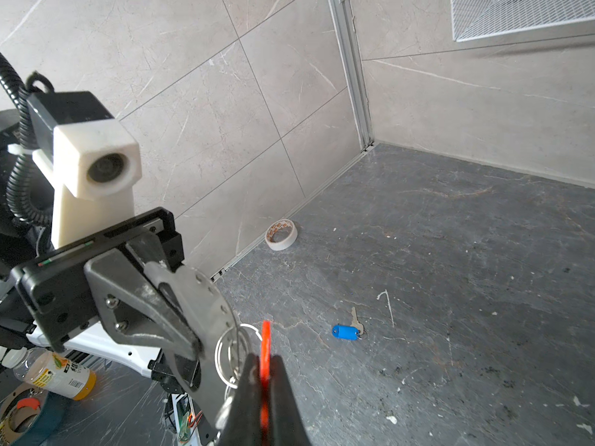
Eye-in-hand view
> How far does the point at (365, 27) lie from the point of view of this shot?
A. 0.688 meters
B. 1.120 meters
A. 0.688 meters
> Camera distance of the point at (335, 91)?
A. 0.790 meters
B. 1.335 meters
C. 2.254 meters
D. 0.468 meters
A. 0.790 meters
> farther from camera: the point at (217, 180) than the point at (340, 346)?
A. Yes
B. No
A. Yes
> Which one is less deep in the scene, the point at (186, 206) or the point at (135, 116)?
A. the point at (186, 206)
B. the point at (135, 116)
B. the point at (135, 116)
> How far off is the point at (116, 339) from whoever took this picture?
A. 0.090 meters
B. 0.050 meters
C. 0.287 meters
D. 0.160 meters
D. 0.160 meters
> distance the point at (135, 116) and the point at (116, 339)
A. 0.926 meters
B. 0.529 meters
B. 0.529 meters
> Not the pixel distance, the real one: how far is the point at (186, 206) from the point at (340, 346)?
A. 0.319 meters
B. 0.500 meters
B. 0.500 meters
